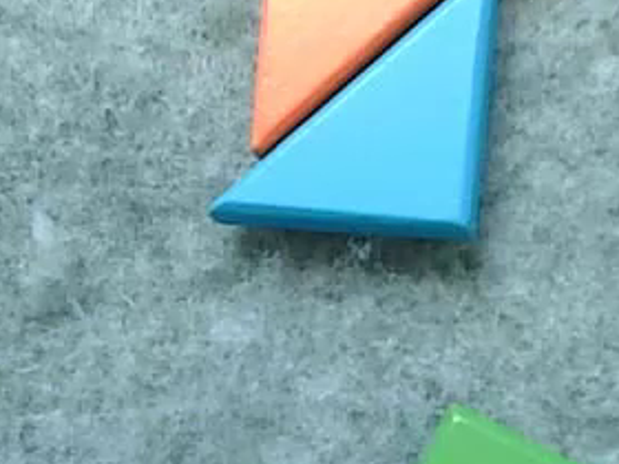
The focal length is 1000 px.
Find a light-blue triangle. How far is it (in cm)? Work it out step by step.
Pixel: (387, 157)
Opposite edges: (348, 84), (476, 230)
Size in pixels = √((476 - 348)² + (230 - 84)²) = 194 px
Physical size ≈ 2.5 cm
Depth = focal length × physical size / size in pixels = 1000 × 2.5 / 194 = 12.9 cm
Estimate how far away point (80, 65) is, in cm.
14.1
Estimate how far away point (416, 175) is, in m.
0.124
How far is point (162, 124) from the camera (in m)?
0.139
